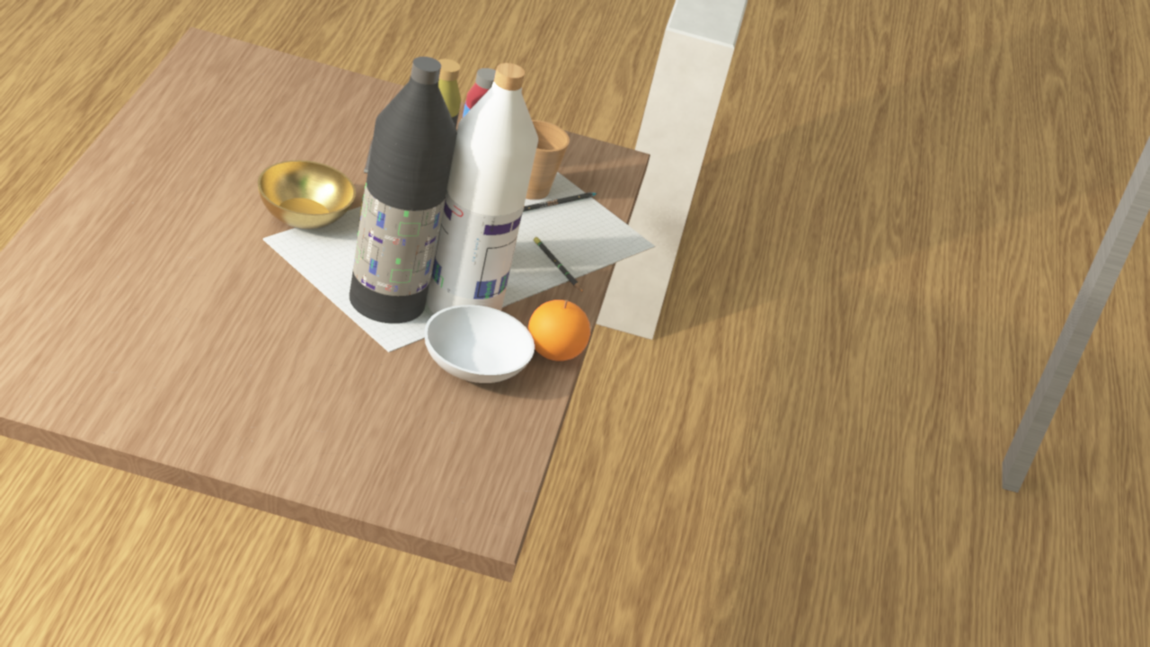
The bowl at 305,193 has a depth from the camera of 7 feet.
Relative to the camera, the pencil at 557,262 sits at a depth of 7 feet.
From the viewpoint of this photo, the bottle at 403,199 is 6 feet away.
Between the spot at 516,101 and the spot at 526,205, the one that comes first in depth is the spot at 516,101.
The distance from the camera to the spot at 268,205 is 7 feet.
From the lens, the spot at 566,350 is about 7 feet away.
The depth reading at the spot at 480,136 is 6 feet.
